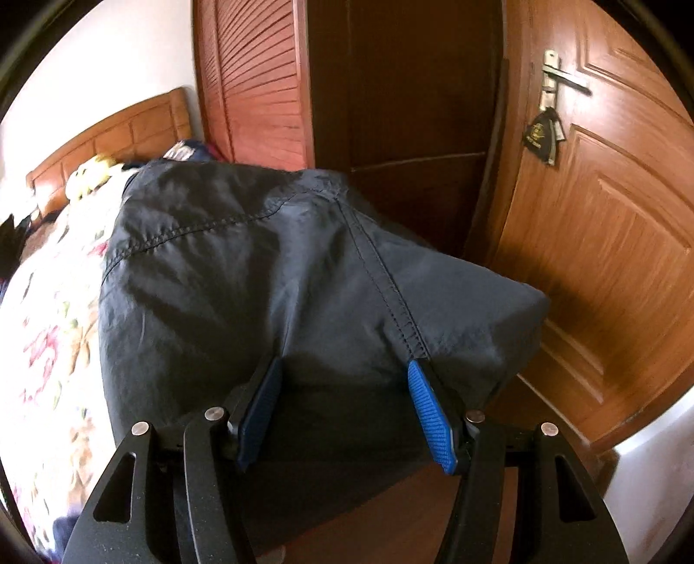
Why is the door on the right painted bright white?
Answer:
The door on the right isn't white; it is a brown wood color.
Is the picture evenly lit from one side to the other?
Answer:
No, the left side around the bed is very bright, while the middle of the picture is much darker.
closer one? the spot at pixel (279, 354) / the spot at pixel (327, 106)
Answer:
the spot at pixel (279, 354)
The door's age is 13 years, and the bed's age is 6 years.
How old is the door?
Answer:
The door is 13 years old.
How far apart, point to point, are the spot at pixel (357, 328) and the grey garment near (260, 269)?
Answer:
6.8 centimeters
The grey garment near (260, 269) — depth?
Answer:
15.1 centimeters
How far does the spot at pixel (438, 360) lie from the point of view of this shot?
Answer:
11.6 centimeters
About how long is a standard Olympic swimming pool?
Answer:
An Olympic swimming pool is 50 meters long.
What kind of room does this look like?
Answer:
A bedroom
